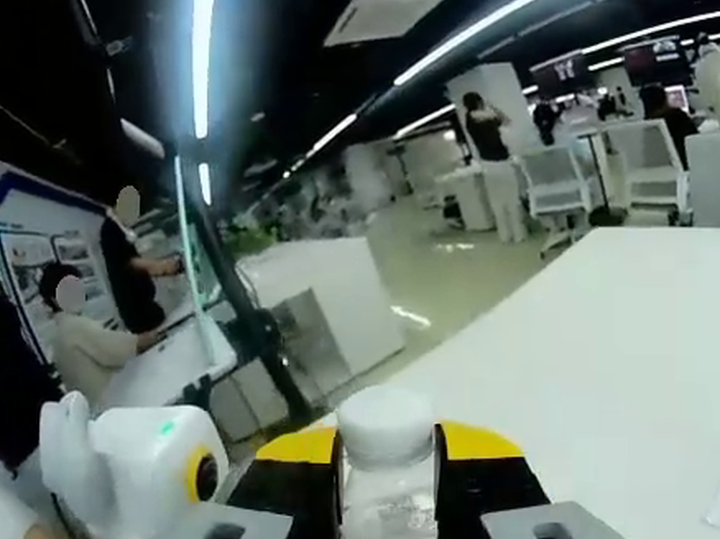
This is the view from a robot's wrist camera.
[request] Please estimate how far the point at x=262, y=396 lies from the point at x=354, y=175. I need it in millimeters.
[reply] 3889 mm
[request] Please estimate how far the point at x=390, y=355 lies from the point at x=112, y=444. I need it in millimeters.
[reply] 1979 mm
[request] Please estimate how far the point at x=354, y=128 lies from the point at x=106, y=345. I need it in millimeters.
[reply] 4586 mm
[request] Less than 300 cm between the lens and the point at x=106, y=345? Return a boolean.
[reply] true
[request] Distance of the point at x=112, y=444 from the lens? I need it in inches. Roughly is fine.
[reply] 4 in
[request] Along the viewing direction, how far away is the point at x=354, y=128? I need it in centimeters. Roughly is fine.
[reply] 494 cm
